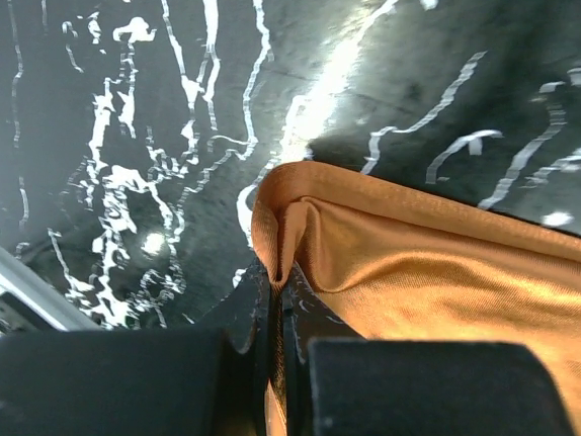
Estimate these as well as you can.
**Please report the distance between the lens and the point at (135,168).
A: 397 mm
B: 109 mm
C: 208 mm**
C: 208 mm

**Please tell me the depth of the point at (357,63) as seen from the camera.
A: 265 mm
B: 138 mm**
B: 138 mm

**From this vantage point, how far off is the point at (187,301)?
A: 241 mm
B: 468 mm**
A: 241 mm

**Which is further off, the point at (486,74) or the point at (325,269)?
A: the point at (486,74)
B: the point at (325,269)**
B: the point at (325,269)

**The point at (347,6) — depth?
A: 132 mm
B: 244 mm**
A: 132 mm

